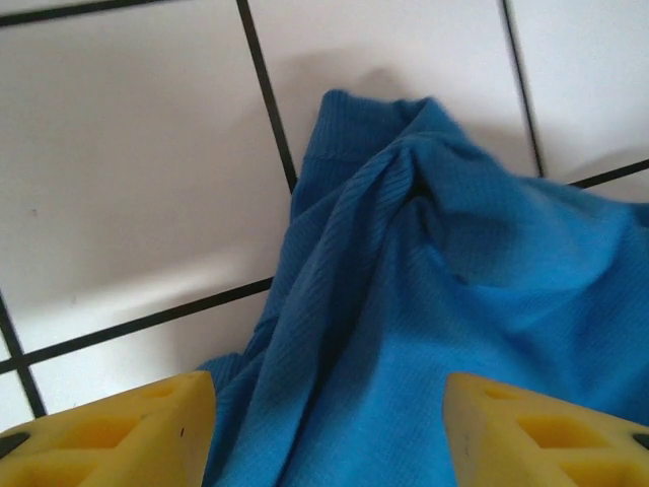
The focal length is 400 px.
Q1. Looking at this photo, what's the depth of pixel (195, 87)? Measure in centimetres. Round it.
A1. It's 13 cm away.

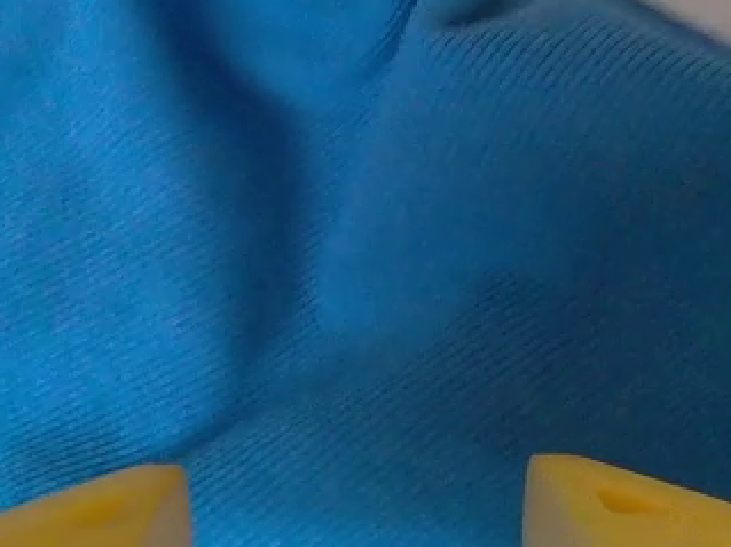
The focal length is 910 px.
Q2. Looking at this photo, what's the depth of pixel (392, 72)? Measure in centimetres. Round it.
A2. It's 14 cm away.

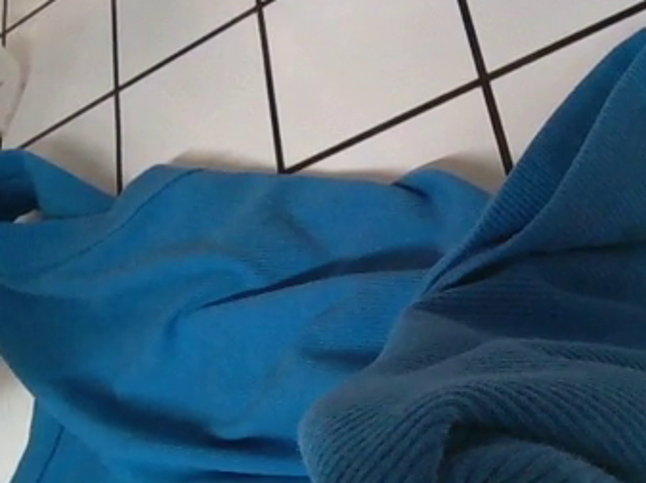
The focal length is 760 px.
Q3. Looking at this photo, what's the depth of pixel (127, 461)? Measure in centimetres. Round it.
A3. It's 31 cm away.

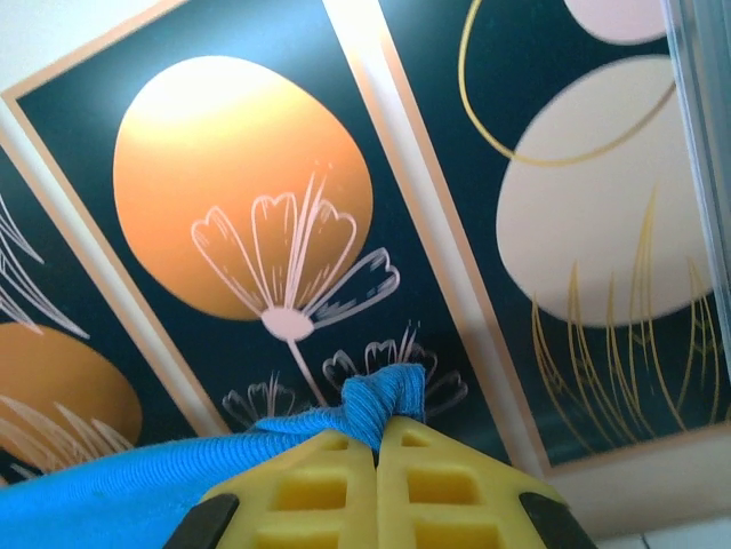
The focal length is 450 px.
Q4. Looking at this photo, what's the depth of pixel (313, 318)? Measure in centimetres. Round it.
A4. It's 50 cm away.

